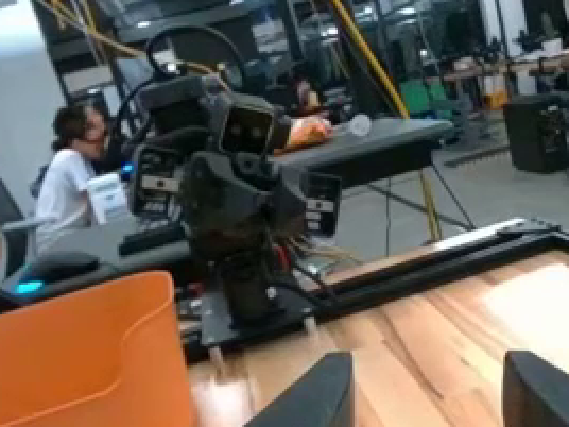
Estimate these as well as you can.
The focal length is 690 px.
Q: Give the depth of the spot at pixel (183, 247) relative to the camera.
(1) 597 cm
(2) 336 cm
(3) 189 cm
(4) 106 cm
A: 4
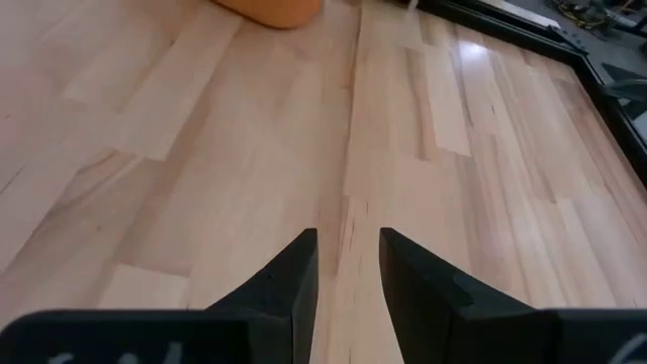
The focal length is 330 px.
Q: Give the depth of the spot at pixel (163, 293) relative to the camera.
(1) 19 cm
(2) 33 cm
A: 1
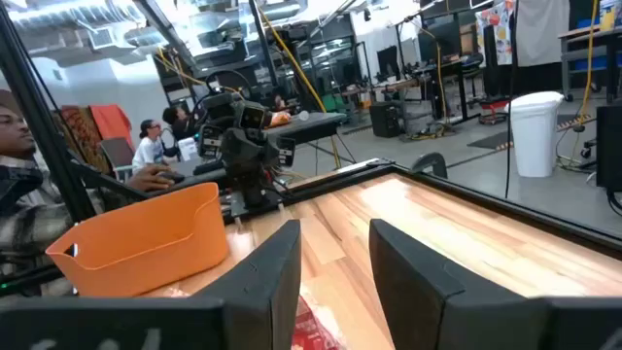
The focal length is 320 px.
Q: Give the depth of the spot at pixel (375, 124) relative to the camera.
(1) 245 cm
(2) 2183 cm
(3) 1053 cm
(4) 507 cm
A: 4
